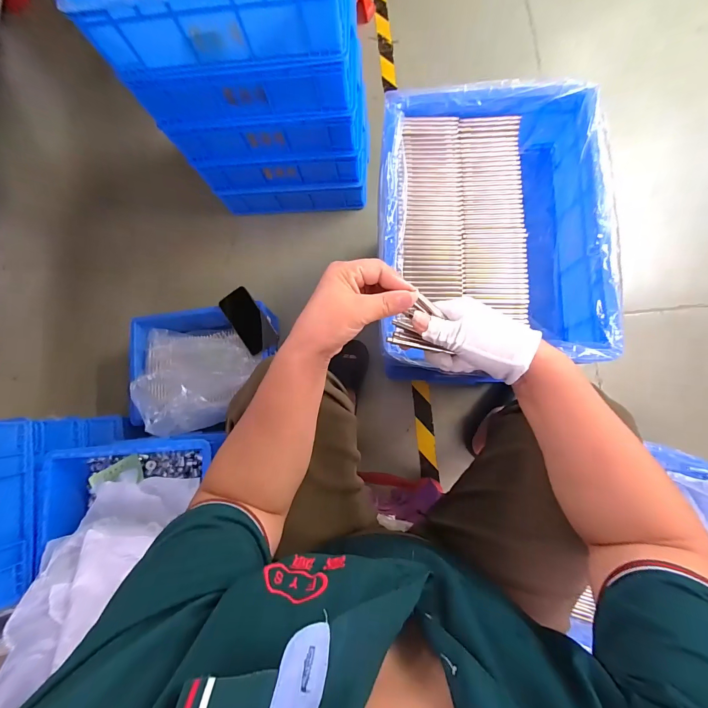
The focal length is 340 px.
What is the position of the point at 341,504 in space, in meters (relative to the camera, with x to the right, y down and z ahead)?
(-0.016, 0.197, 0.438)

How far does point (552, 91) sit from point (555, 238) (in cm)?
20.4

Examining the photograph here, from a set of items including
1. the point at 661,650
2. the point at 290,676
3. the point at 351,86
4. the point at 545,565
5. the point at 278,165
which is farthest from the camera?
the point at 278,165

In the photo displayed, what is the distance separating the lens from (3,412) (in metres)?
0.902

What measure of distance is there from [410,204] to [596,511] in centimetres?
44.5

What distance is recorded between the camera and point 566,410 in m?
0.296

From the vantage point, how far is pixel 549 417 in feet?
1.022

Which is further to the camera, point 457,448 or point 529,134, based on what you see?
point 457,448

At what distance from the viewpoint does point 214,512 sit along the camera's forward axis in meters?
0.301

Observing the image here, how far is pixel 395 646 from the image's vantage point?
230mm

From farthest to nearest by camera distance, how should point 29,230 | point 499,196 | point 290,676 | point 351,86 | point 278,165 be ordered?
point 29,230 → point 278,165 → point 351,86 → point 499,196 → point 290,676

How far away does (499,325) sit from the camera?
0.310 metres

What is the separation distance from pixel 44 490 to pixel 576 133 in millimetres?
1033

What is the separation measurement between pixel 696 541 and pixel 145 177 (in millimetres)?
1575

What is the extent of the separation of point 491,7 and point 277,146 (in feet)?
4.069

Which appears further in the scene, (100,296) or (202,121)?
(100,296)

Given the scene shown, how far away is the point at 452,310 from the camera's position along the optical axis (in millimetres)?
326

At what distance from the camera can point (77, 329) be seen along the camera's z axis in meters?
1.058

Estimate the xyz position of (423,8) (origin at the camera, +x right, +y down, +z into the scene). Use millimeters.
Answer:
(276, -1376, 1337)

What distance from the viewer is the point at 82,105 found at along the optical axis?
1048 millimetres

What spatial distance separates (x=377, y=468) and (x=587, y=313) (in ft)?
1.843

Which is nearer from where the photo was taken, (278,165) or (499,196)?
(499,196)

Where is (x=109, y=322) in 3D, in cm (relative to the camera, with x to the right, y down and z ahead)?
(-81.5, -10.6, 111.6)
